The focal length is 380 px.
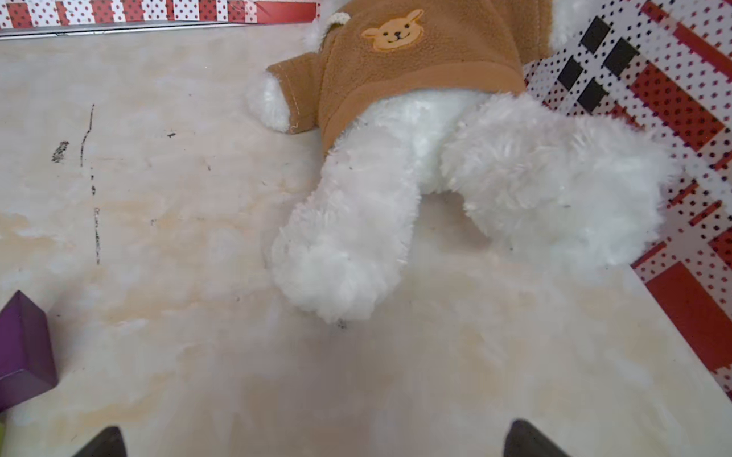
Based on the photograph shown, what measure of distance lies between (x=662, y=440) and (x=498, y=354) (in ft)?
0.286

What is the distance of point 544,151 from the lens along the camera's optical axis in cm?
18.5

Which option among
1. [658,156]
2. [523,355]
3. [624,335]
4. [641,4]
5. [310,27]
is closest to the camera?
[658,156]

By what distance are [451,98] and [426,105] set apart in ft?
0.048

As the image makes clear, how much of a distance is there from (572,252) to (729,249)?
18.5 cm

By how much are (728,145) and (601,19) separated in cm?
13.3

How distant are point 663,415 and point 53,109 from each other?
1.473 feet

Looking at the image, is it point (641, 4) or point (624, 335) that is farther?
point (641, 4)

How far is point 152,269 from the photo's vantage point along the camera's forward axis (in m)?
0.216

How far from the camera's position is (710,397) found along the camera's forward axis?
0.249 metres

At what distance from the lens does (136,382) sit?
0.180m

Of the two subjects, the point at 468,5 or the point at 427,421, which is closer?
the point at 427,421

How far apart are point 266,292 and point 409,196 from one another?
0.322ft

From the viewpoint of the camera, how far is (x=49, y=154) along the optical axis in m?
0.246

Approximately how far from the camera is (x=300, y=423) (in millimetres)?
189

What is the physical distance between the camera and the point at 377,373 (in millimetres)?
212

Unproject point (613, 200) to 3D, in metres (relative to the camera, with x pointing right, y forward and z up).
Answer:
(0.095, 0.169, 0.010)

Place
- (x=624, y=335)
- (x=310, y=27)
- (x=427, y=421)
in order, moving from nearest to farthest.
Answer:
(x=427, y=421) → (x=624, y=335) → (x=310, y=27)

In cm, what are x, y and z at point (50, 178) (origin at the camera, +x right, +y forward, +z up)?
(-22.0, 23.5, 3.3)

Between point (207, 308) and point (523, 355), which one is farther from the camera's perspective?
point (523, 355)

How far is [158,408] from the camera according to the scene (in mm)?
176

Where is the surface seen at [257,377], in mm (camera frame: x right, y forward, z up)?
(-59, 196, -74)

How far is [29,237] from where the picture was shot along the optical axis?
8.22 inches
